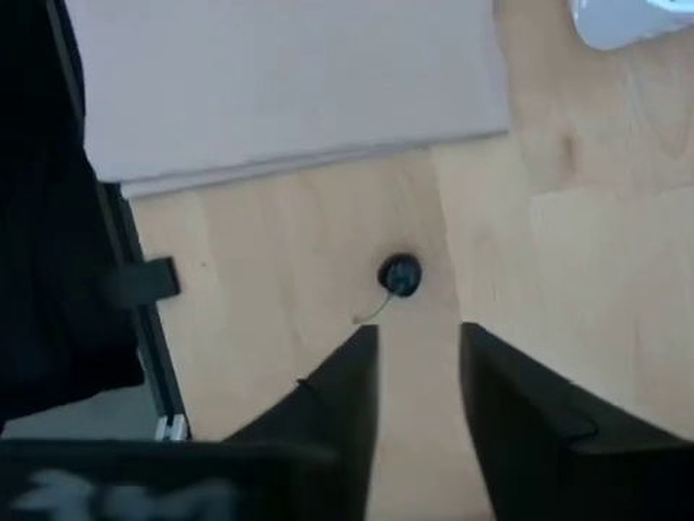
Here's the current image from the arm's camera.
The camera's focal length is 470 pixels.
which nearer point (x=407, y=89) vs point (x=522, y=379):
point (x=522, y=379)
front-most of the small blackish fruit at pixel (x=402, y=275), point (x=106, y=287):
small blackish fruit at pixel (x=402, y=275)
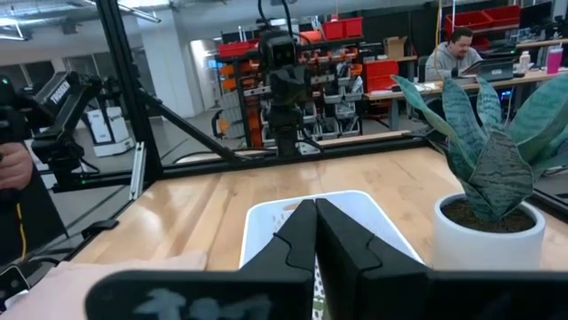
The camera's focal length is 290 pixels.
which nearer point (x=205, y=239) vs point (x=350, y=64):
point (x=205, y=239)
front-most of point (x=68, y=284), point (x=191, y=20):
point (x=68, y=284)
